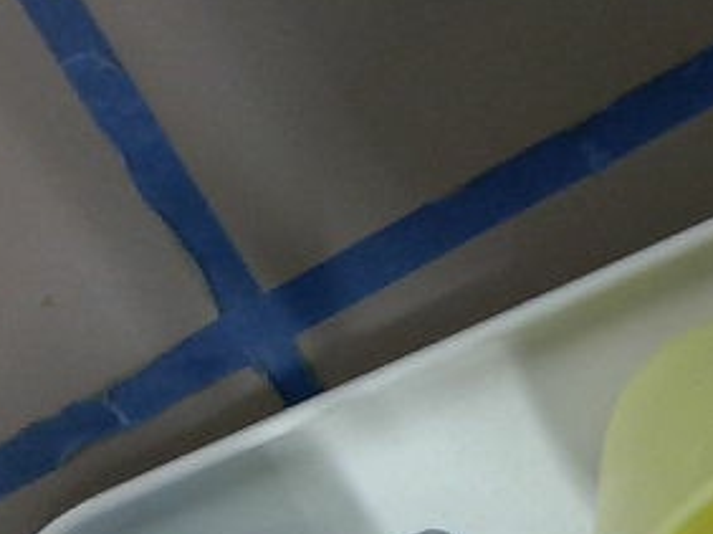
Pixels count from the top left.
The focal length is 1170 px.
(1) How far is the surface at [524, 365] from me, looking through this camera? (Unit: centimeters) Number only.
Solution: 21.9
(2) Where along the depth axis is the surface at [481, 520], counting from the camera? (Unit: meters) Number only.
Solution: 0.228
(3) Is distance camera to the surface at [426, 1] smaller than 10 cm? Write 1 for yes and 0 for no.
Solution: 0
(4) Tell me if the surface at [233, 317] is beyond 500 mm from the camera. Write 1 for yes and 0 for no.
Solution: 0
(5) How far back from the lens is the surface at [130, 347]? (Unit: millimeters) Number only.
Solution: 229
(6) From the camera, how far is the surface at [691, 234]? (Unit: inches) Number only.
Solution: 8.1
